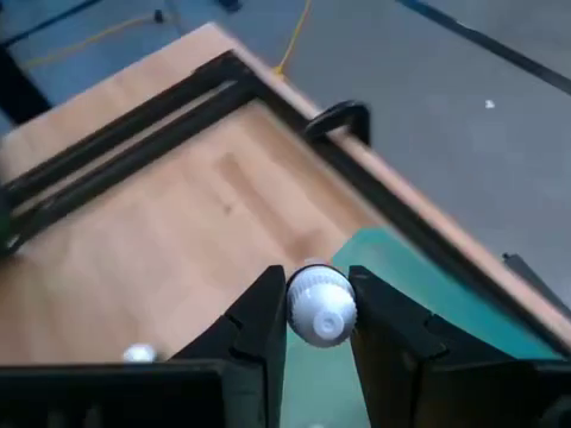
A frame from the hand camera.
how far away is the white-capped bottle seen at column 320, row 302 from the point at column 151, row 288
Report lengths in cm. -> 31.4
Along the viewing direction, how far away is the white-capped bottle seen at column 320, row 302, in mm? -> 88
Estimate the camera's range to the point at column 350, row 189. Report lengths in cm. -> 39.0
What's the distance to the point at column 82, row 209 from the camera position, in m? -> 0.426
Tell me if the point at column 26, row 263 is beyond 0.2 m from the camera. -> yep
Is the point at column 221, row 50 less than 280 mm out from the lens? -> nope
